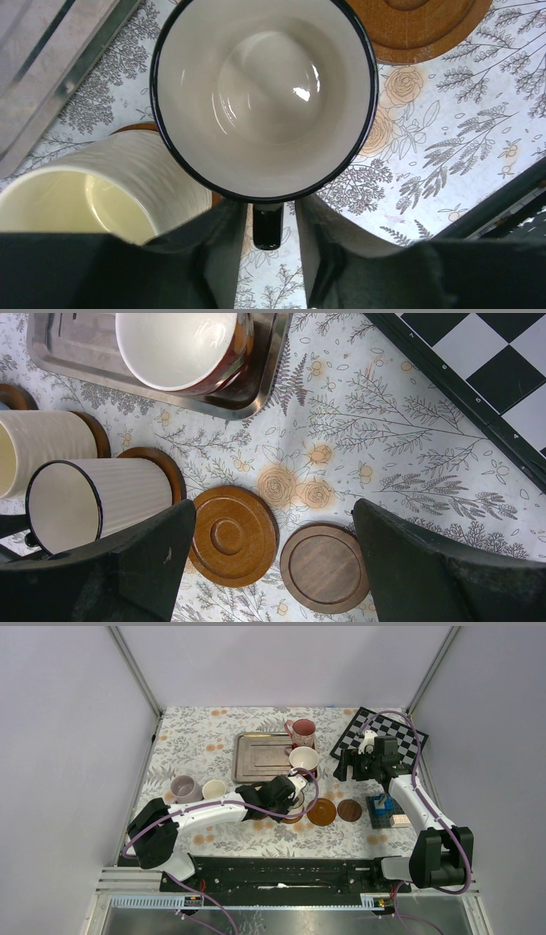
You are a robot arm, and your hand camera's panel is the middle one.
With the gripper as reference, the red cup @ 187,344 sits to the left.
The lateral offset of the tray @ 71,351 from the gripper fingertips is 26.3 cm to the left.
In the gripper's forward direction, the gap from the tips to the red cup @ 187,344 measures 19.6 cm.
